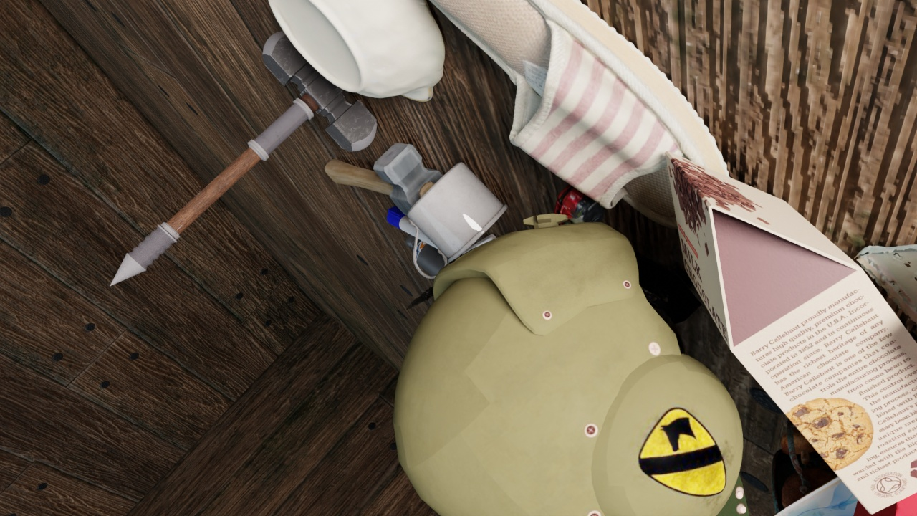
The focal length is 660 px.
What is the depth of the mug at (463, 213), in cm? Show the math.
Edge pixels: (417, 239), (478, 178)
Physical size: about 8.8 cm
Apparent size = sqrt((478 - 417)^2 + (239 - 178)^2) = 86 px
Distance from the camera = focal length * physical size / apparent size = 660 * 8.8 / 86 = 67.5 cm
